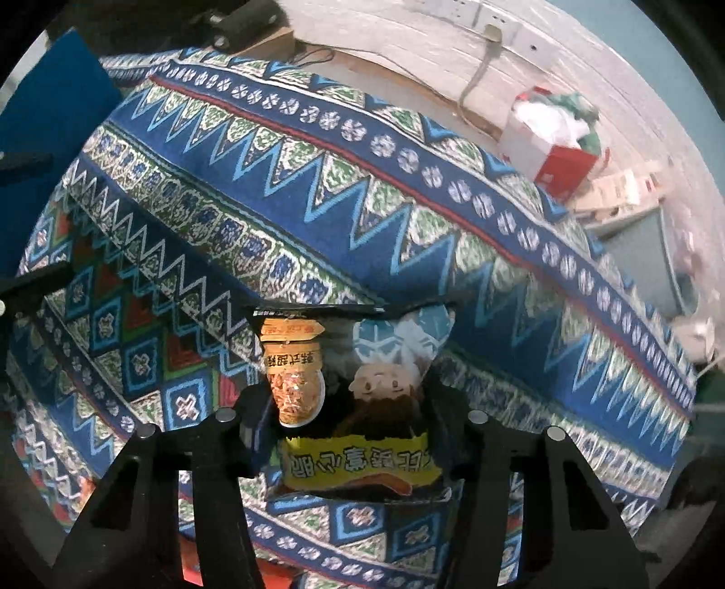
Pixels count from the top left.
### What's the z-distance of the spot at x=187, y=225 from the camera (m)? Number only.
0.129

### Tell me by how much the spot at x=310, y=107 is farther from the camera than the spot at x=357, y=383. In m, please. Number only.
0.036

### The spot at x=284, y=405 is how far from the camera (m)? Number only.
0.085

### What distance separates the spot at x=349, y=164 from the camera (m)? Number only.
0.124

